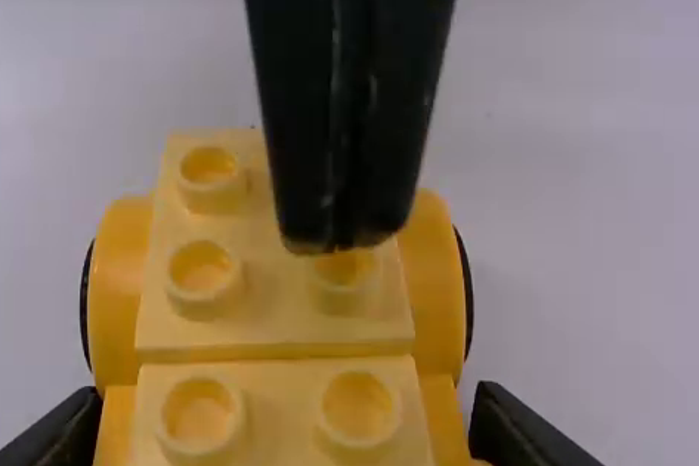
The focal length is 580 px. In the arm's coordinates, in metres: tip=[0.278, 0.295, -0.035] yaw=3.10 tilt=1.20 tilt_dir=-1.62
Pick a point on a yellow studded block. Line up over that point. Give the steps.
Yellow studded block: pixel (266, 457)
Where the gripper would land: (291, 419)
Offset right in the picture ≈ -0.003 m
Offset up in the picture ≈ -0.017 m
Picture right, in the arm's axes = (cos(yaw), sin(yaw)) = (cos(3.10), sin(3.10)) = (-0.999, 0.042)
Picture up, in the arm's axes = (-sin(yaw), cos(yaw)) = (-0.042, -0.999)
Move = offset right * picture right + offset up * picture up = -0.003 * (-0.999, 0.042) + (-0.017) * (-0.042, -0.999) = (0.004, 0.017) m
Goal = tip + move = (0.278, 0.295) + (0.004, 0.017) = (0.282, 0.312) m
Length of the move = sqrt(0.004^2 + 0.017^2) = 0.017 m
Lined up already (within 0.02 m)? 0.017 < 0.02, so yes
